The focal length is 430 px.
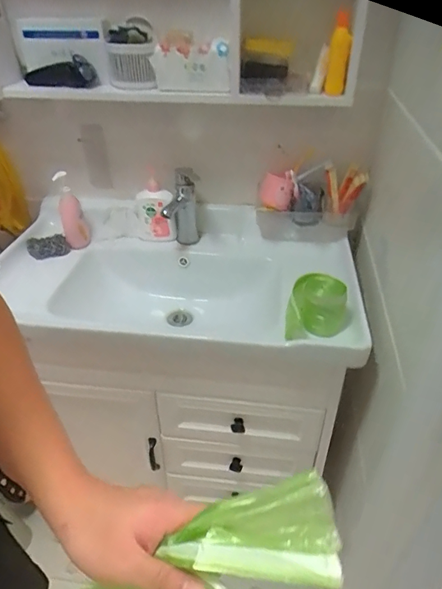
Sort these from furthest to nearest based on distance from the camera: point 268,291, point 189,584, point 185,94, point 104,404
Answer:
point 268,291, point 104,404, point 185,94, point 189,584

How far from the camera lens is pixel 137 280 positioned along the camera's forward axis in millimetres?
1083

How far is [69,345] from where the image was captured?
79.9 centimetres

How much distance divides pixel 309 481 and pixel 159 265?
0.826 metres

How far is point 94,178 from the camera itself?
109.0 cm

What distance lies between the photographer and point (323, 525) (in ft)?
1.027

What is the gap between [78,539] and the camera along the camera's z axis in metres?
0.314

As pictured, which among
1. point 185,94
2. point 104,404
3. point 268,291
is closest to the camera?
point 185,94

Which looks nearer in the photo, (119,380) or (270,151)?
(119,380)

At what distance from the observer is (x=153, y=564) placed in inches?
12.06

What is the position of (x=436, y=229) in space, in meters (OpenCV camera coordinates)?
(0.433, -0.130, 0.864)

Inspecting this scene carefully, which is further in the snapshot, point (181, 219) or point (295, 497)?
point (181, 219)

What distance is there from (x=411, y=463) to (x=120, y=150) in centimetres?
94.1

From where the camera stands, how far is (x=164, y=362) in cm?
81.7

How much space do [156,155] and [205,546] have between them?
87.1 centimetres

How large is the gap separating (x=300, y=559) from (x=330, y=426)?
1.971 ft

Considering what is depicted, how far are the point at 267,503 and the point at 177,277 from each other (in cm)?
79.7

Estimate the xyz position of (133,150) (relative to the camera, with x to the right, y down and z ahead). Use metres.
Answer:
(-0.208, -0.345, 1.025)

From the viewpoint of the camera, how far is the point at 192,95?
82.2 cm

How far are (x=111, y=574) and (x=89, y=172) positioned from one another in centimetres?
97.2

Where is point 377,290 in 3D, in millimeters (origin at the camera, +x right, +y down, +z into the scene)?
(330, -8, 907)

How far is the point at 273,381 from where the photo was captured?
81.8cm
